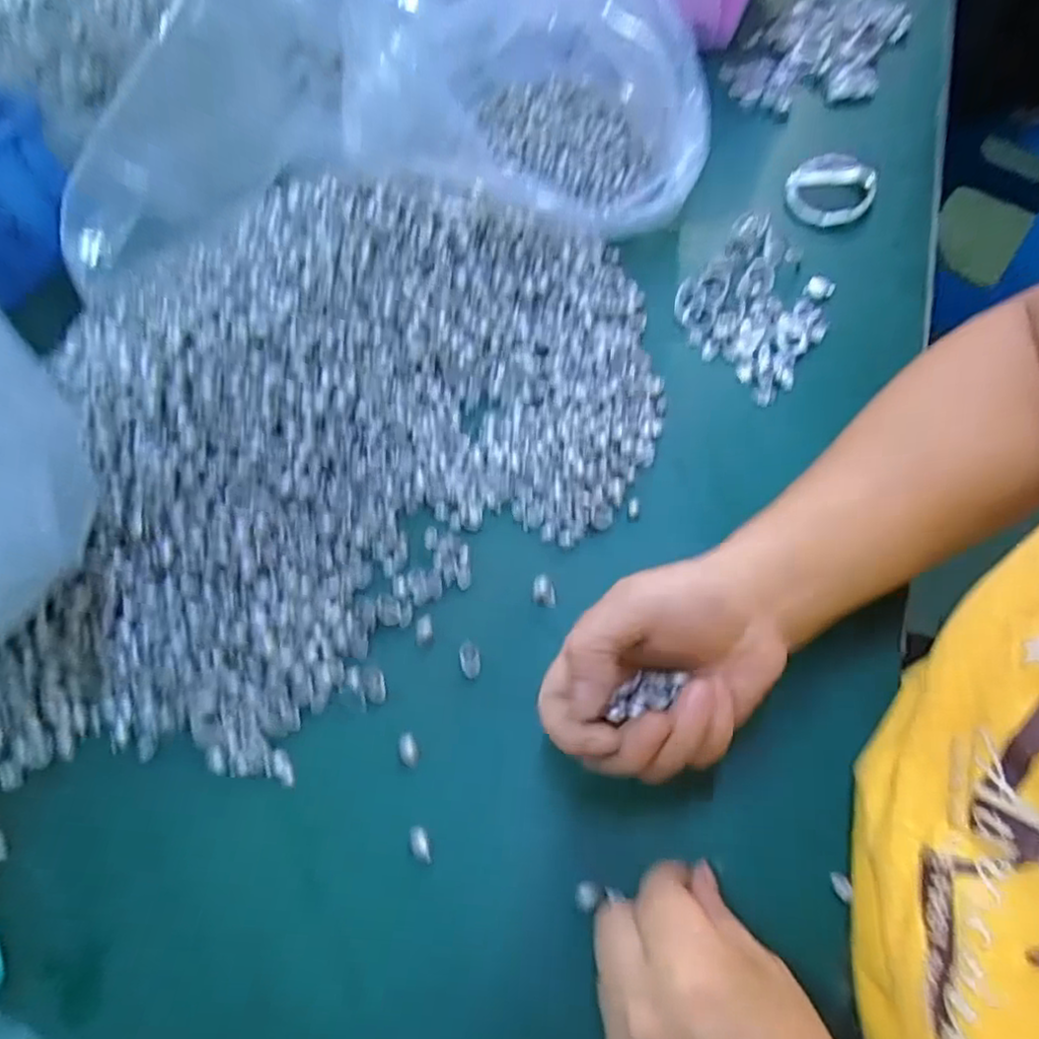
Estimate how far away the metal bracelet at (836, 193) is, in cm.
46.6
